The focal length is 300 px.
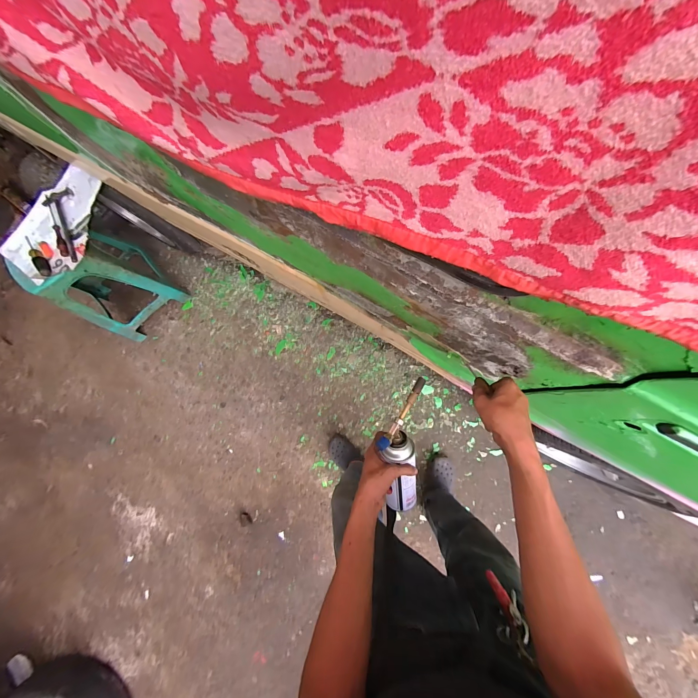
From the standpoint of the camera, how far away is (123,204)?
105.9 cm

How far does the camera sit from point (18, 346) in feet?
4.873

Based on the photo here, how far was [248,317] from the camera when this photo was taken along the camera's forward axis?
1356mm

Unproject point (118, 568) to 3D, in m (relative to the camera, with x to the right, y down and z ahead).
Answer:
(-0.982, 0.937, 1.282)

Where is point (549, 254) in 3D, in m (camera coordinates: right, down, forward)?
(0.164, -0.078, 0.246)

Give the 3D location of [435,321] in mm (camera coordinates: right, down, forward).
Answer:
(144, -45, 499)

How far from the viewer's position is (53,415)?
1376mm

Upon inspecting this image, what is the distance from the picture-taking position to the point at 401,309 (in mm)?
544

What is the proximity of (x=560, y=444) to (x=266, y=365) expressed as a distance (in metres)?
1.079

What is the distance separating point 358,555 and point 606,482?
1.077 m

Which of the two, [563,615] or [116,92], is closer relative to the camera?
[563,615]

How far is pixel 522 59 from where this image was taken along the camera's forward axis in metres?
0.160

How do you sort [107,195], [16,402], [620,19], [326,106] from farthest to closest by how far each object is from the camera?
[16,402] > [107,195] > [326,106] > [620,19]

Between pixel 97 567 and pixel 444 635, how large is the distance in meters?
1.540

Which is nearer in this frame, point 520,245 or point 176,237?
point 520,245

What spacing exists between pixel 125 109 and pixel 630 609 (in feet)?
6.355

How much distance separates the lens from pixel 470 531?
762 millimetres

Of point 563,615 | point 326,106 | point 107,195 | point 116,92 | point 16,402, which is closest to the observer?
point 326,106

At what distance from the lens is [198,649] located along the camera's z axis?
120.0 centimetres

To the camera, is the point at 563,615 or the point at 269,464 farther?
the point at 269,464

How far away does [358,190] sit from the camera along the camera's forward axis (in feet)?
1.027

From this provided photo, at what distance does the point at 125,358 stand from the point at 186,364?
332 mm

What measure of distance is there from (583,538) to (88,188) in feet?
7.090
